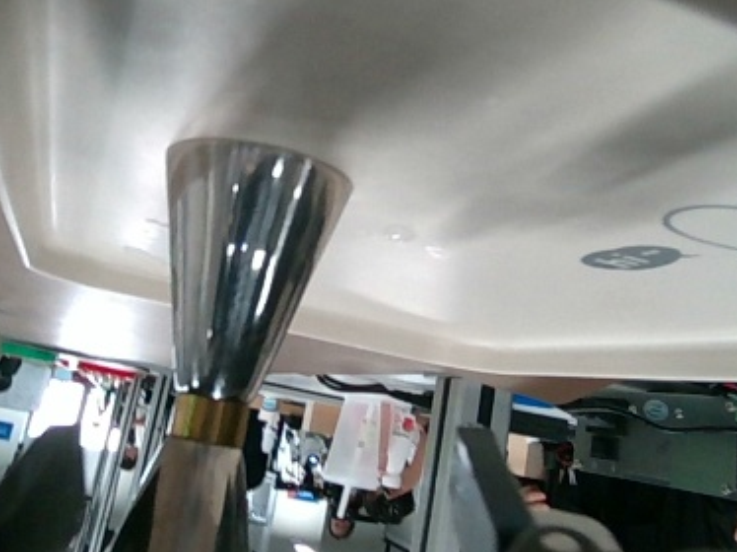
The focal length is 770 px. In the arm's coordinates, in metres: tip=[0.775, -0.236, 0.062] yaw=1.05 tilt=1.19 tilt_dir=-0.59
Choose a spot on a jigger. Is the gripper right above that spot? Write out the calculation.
Jigger: at (255, 209)
Where the gripper would land: (318, 201)
Offset right in the image ≈ -0.010 m
Offset up in the image ≈ 0.030 m
Image right, in the arm's axes = (cos(yaw), sin(yaw)) = (cos(1.05), sin(1.05)) = (0.498, 0.867)
Image up, in the arm's axes = (-sin(yaw), cos(yaw)) = (-0.867, 0.498)
Move = offset right × image right + offset up × image up = -0.010 × (0.498, 0.867) + 0.030 × (-0.867, 0.498) = (-0.031, 0.006) m
Target = tip + move = (0.775, -0.236) + (-0.031, 0.006) = (0.744, -0.230) m
Distance to move = √((-0.031)² + 0.006²) = 0.032 m
Lined up (within 0.02 m)? 0.032 ≥ 0.02, so no
